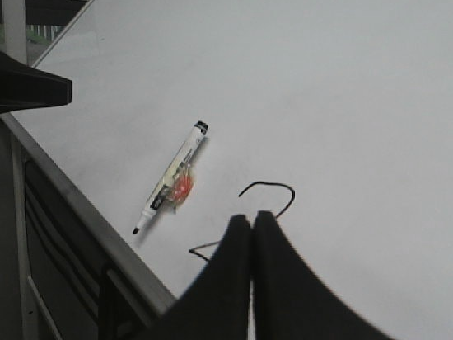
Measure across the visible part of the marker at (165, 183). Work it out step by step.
Real size ≈ 13.3 cm
Endpoints: (133, 233), (204, 123)
Size in pixels = √((204 − 133)² + (233 − 123)²) = 131 px
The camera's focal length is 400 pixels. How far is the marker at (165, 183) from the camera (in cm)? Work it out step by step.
Distance = focal length × real size / size in pixels = 400 × 13.3 / 131 = 40.6 cm
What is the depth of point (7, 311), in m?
1.027
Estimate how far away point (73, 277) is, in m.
0.662
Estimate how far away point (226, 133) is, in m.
0.448
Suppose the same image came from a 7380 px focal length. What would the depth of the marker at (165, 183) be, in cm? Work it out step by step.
Distance = focal length × real size / size in pixels = 7380 × 13.3 / 131 = 749.3 cm
